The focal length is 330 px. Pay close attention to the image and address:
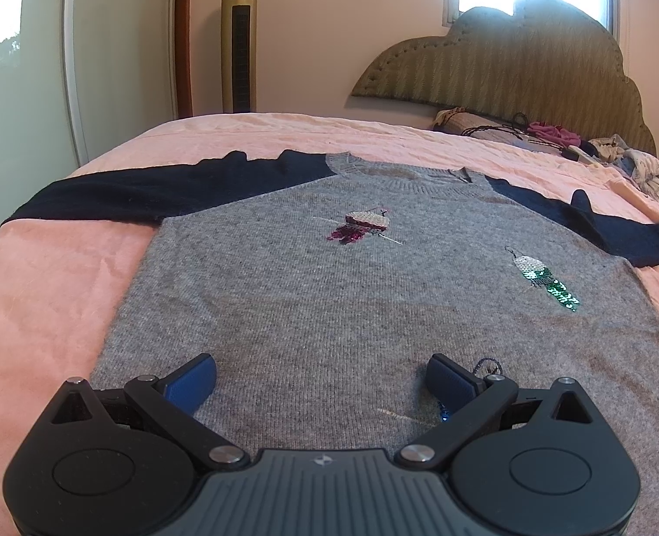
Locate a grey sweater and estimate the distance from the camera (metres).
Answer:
(327, 304), 0.172 metres

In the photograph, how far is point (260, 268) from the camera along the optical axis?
0.632 feet

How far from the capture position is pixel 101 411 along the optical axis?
0.064 meters

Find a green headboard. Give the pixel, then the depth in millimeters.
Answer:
(523, 64), 1061 millimeters

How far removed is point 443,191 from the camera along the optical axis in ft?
1.077

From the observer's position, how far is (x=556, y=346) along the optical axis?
0.149 meters

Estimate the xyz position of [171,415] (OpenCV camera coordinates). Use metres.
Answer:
(-0.040, 0.037, 0.070)

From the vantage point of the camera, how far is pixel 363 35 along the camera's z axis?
109.1cm

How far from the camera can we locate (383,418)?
0.119 m

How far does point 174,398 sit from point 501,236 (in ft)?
0.874

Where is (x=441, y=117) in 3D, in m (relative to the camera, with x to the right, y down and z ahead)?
(0.458, -0.617, 1.175)

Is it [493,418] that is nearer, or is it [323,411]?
[493,418]

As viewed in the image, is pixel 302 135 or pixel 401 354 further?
pixel 302 135

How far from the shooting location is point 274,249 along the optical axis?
0.211 metres

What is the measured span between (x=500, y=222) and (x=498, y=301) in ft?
0.430

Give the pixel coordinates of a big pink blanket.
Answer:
[44,295]

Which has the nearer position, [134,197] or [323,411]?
[323,411]

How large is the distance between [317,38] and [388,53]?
29.6cm

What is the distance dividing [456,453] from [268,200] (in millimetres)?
250

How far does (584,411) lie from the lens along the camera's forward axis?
0.063 m
